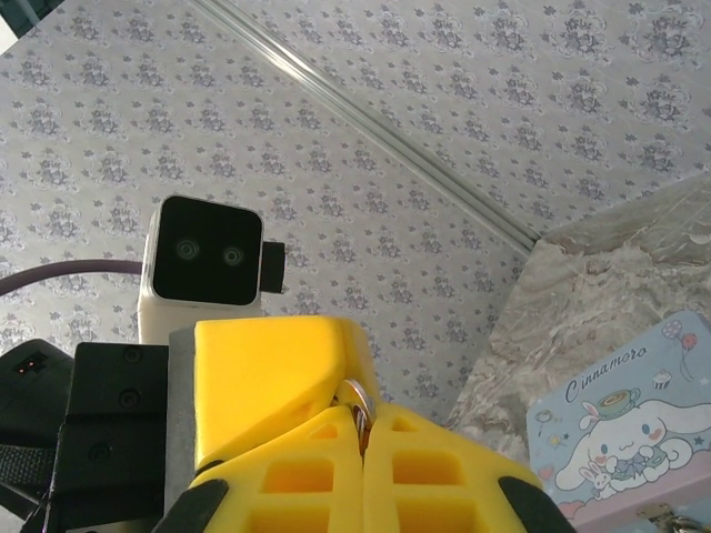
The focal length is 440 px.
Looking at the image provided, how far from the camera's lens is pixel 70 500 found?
4.92 inches

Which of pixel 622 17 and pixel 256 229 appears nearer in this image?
pixel 256 229

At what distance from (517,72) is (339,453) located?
633mm

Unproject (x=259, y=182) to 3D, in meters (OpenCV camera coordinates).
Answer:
(-0.174, -0.150, 0.771)

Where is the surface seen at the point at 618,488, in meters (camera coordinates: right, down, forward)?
(0.179, 0.152, 0.295)

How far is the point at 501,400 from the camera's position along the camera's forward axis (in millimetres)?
609

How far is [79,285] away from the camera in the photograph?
0.638 metres

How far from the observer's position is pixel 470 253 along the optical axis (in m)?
0.855

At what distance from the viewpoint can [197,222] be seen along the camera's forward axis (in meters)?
0.173

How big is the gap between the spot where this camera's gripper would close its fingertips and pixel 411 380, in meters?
0.706

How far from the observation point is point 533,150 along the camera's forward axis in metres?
0.685

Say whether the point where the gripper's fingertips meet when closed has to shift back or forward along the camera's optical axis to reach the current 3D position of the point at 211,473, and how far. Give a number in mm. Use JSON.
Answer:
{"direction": "back", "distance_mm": 26}

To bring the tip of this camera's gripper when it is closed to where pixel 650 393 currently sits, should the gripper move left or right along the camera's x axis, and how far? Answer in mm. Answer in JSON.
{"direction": "right", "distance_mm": 215}

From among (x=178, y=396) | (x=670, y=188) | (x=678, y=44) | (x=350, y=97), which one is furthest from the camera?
(x=350, y=97)

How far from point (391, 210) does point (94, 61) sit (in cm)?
57.8

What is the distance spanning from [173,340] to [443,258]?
74.4 cm

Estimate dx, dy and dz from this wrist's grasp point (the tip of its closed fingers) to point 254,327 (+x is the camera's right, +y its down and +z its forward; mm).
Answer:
(-25, -21, 9)

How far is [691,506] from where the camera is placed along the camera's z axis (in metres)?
0.269

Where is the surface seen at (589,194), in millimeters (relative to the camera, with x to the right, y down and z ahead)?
(376, -117, 698)

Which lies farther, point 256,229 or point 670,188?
point 670,188

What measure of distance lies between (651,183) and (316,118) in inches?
22.26

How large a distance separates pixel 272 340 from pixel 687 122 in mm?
616

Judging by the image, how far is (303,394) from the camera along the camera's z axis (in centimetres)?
9.1

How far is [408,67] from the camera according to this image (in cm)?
68.8

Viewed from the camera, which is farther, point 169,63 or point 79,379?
point 169,63

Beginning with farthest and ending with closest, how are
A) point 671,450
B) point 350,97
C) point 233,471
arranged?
1. point 350,97
2. point 671,450
3. point 233,471

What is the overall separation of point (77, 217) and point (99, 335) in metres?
0.196
